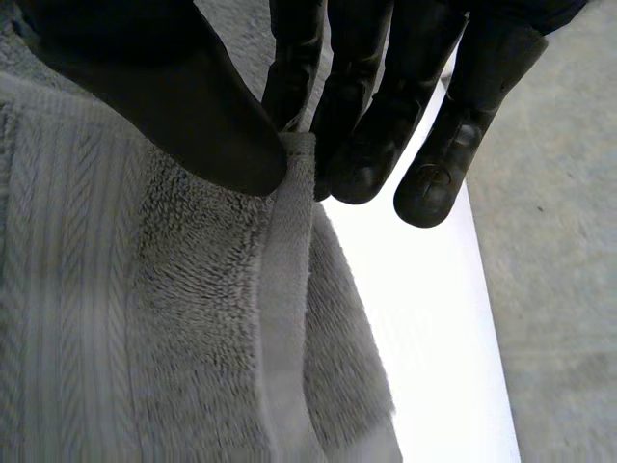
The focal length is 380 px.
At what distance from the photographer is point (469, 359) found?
45.1cm

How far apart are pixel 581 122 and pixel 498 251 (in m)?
0.240

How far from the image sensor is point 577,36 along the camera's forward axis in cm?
65.4

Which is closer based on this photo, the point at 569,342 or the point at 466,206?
the point at 569,342

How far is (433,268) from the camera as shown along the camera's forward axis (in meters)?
0.446

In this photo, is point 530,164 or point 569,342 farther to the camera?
point 530,164

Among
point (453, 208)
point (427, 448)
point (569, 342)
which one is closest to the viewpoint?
point (427, 448)

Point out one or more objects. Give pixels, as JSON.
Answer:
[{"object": "towel", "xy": [173, 328]}]

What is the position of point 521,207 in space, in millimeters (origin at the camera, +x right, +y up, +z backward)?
(347, 33, -606)

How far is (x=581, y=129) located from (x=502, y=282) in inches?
10.66

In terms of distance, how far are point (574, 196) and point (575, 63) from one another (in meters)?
0.253

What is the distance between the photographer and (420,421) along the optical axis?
0.331 metres

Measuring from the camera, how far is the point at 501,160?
0.661 meters

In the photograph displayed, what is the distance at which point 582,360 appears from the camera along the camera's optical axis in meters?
0.481

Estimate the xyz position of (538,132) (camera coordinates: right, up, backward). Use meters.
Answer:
(0.393, 0.161, -0.635)

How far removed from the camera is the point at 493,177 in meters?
0.659

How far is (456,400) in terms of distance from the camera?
392 millimetres

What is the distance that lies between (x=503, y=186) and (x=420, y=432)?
1.525ft
